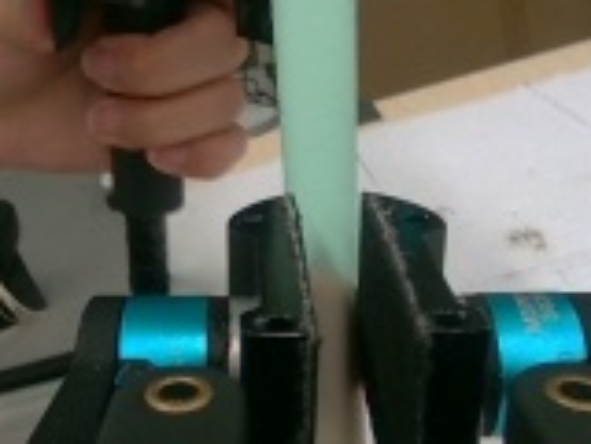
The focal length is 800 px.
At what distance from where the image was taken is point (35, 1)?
25.1cm

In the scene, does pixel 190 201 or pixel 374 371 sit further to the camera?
pixel 190 201

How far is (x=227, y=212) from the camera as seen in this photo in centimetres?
48.0

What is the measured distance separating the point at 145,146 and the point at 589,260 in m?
0.20

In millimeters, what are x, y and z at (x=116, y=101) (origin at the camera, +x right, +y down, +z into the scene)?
(-60, -40, 265)

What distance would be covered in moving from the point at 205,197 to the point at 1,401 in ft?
3.20

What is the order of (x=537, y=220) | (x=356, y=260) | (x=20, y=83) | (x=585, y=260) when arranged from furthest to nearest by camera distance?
1. (x=537, y=220)
2. (x=585, y=260)
3. (x=20, y=83)
4. (x=356, y=260)

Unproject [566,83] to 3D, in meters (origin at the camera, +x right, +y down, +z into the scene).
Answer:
(0.174, -0.089, 0.530)

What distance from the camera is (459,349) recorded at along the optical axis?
75mm

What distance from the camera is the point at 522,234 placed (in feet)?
1.25

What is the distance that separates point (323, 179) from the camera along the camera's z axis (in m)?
0.10

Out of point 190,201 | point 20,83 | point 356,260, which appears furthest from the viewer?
point 190,201

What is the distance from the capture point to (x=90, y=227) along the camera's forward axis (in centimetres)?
191.3

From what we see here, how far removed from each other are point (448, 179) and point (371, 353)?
36.7 cm

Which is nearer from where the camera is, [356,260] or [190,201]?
[356,260]

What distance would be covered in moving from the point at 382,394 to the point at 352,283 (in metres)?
0.01

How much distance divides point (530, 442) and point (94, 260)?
1757 millimetres

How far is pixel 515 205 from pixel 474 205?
0.02 m

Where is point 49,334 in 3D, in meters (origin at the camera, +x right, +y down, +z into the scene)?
(-0.469, 0.215, 1.498)

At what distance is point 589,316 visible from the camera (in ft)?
0.27

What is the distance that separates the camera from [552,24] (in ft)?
6.29

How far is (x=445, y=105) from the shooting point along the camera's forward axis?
588 millimetres

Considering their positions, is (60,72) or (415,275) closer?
(415,275)
